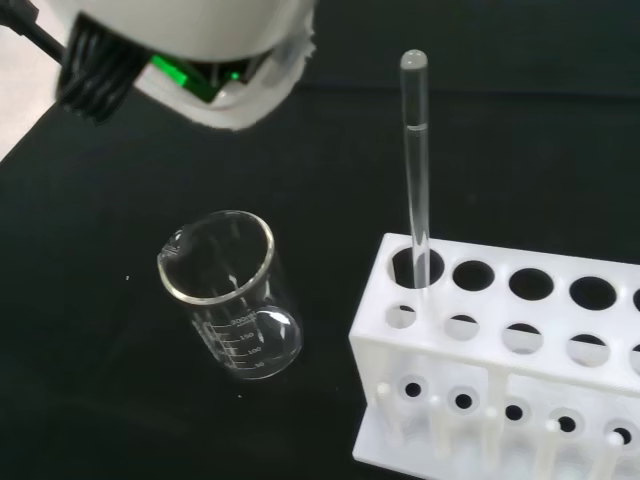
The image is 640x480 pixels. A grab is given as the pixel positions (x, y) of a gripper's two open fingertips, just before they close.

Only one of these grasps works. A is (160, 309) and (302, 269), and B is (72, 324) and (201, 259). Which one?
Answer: A

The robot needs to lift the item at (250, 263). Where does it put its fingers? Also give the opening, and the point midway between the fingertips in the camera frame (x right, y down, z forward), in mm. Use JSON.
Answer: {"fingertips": [[164, 319], [297, 251]], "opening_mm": 89, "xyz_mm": [-54, 27, 370]}

